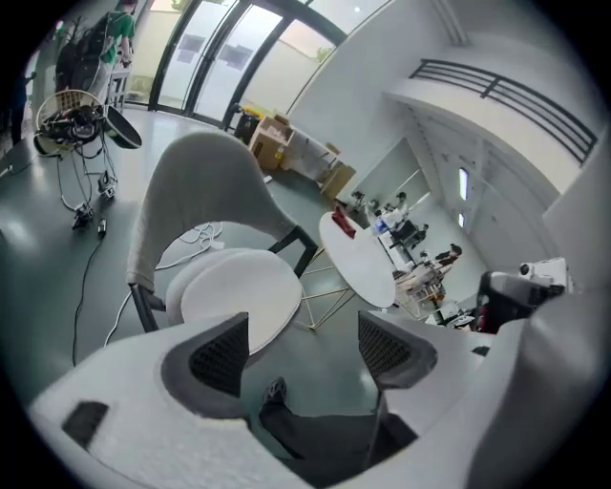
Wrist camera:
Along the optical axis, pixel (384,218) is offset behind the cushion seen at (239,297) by 0.121 meters.
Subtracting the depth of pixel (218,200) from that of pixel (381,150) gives 2.421 meters.
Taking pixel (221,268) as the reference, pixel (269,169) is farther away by 1.673 meters.
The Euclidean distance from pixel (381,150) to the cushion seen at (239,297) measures 3.911 meters.
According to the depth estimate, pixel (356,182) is 3.468 meters from the camera.
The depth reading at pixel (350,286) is 0.428 meters.
